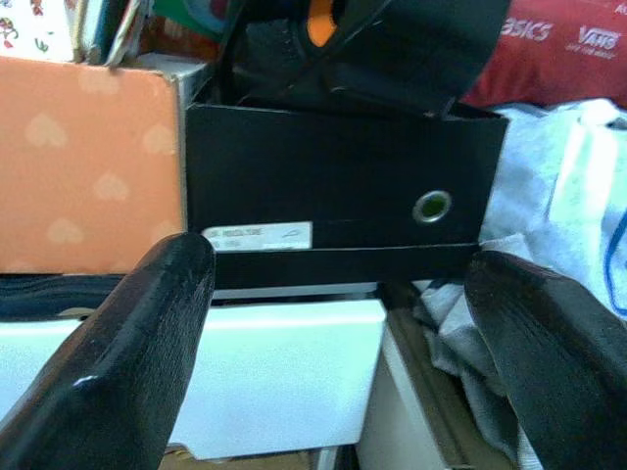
> More than 10 centimeters between the camera and the orange carton at pixel [88, 165]?
Yes.
> Looking at this photo, what's the depth of the spot at pixel [536, 82]?
37.4 centimeters.
> Taking the spot at pixel [42, 79] as the closer one, how much farther is the spot at pixel [551, 61]?
15.4 centimeters.
> Work out which of the spot at pixel [42, 20] and the spot at pixel [137, 300] is closer to the camera.
The spot at pixel [137, 300].
> Is the spot at pixel [49, 117] nearer than 30 centimeters to the camera or not?
Yes.
> So how far is the spot at pixel [536, 82] from the orange carton at pixel [88, 165]?
38.3 centimeters.
